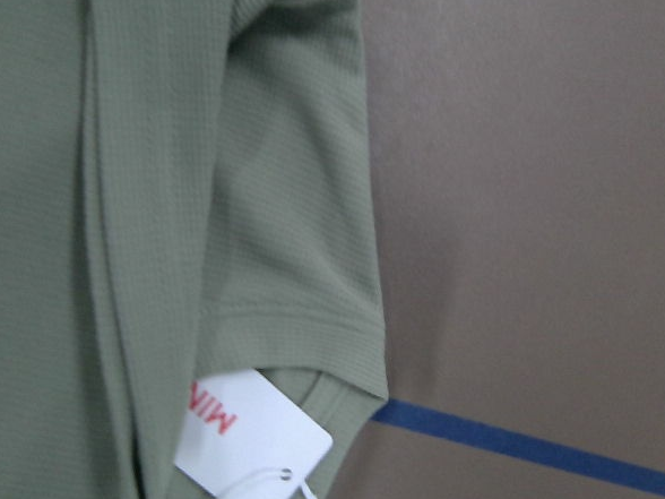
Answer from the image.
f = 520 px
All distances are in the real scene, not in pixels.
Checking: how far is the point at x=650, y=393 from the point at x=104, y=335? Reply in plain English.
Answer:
Around 22.2 cm, point to point.
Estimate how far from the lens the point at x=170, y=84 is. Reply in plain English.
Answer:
16.9 cm.
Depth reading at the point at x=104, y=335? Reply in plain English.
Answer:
16.4 cm or so.
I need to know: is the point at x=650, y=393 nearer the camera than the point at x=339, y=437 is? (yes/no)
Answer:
No
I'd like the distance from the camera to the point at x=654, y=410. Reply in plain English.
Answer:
Approximately 22.5 cm.
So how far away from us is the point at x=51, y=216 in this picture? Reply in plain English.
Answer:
The point at x=51, y=216 sits about 16.3 cm away.
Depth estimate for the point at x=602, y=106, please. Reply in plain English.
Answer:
Maybe 21.9 cm.
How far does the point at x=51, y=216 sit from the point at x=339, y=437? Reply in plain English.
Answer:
Roughly 12.1 cm.
